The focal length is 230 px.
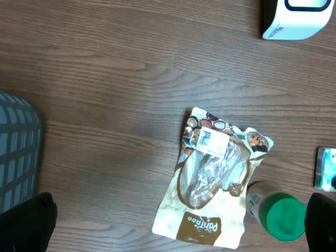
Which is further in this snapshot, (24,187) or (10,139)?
(24,187)

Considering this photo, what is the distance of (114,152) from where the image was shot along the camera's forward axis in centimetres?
39.0

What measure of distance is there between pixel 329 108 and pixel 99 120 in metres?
0.42

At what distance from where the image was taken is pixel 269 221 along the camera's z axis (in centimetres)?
32.4

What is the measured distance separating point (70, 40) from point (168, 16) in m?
0.17

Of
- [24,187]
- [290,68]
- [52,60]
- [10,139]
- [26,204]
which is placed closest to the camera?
[26,204]

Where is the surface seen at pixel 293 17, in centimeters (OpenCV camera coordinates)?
(19.0, -16.5, 33.9)

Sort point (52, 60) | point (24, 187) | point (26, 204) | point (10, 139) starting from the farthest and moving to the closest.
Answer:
point (52, 60) → point (24, 187) → point (10, 139) → point (26, 204)

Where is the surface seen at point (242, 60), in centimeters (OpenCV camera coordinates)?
(13.1, -11.5, 39.8)

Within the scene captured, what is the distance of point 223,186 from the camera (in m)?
0.39

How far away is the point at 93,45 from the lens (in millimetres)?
380

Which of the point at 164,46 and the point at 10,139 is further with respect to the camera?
the point at 164,46

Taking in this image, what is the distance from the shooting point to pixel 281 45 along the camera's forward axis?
40.1 cm

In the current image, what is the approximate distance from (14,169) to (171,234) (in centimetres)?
26.5

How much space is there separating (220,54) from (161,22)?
11.4 cm

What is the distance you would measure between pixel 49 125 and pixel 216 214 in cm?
31.8

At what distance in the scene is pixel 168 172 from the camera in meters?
0.40

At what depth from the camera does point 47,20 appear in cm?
37.4

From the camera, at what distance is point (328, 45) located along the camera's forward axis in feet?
1.34

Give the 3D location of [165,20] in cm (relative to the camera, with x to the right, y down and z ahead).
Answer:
(-0.4, -17.9, 38.7)

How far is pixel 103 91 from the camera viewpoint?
0.38 m

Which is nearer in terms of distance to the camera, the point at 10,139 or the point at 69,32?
the point at 10,139

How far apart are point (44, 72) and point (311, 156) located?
49.3 centimetres
